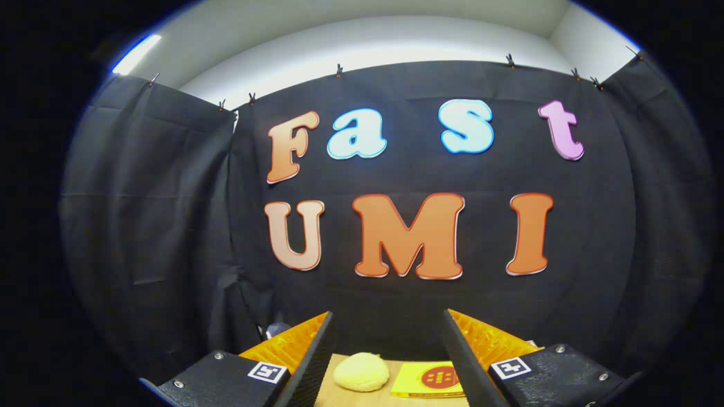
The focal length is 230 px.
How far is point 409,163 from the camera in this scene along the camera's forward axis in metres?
0.757

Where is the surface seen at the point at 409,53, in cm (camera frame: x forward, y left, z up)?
(82.8, -18.7, 81.8)

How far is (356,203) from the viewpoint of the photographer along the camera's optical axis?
0.809 meters

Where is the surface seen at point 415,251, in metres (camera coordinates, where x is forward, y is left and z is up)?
(0.722, -0.177, -0.183)

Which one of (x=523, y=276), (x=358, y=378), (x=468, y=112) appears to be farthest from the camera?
(x=468, y=112)

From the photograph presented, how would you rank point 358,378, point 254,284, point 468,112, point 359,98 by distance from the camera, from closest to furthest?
point 358,378, point 468,112, point 359,98, point 254,284

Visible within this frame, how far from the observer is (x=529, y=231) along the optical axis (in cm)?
59.5

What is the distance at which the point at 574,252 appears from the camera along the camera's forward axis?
1.700 ft

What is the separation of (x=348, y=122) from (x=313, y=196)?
360mm

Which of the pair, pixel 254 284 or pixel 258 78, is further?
pixel 258 78

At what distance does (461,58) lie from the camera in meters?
0.737

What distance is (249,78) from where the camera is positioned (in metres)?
1.252

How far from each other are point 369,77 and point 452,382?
1.302 meters

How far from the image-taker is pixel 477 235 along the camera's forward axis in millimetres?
658

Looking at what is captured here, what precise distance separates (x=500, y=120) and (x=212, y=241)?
1374 millimetres

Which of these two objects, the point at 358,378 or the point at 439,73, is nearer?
the point at 358,378

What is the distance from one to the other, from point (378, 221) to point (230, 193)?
32.06 inches

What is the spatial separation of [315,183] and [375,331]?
2.332 ft

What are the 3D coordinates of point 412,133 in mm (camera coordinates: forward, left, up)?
(762, -171, 291)

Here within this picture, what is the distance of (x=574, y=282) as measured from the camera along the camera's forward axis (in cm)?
50.1

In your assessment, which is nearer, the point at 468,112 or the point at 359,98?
the point at 468,112

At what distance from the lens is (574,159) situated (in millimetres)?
541

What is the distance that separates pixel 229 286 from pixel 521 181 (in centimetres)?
135.7
